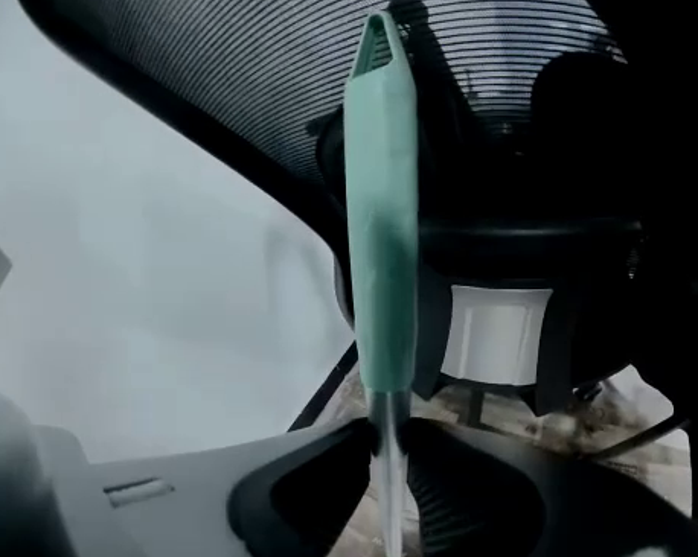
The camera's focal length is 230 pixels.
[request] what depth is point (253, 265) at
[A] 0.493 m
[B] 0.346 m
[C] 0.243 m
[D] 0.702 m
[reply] A
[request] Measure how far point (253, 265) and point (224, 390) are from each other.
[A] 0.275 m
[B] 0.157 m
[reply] A
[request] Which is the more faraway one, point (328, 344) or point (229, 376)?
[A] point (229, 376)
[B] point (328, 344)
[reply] B
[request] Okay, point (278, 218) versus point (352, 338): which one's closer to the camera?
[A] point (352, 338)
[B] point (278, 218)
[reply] B
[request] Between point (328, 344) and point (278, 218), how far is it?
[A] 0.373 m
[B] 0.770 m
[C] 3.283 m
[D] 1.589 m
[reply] A
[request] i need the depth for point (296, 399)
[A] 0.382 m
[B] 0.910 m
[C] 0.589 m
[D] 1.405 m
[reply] C
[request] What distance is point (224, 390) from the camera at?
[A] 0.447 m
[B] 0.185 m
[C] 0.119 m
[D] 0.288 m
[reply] A
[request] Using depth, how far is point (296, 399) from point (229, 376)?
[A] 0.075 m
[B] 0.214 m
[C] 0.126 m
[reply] B
